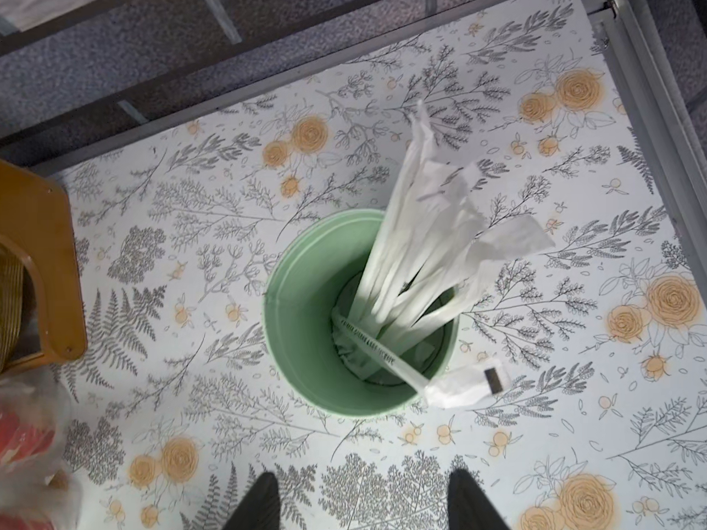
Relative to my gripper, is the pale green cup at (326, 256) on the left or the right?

left

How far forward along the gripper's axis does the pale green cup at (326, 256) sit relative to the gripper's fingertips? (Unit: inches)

6.2

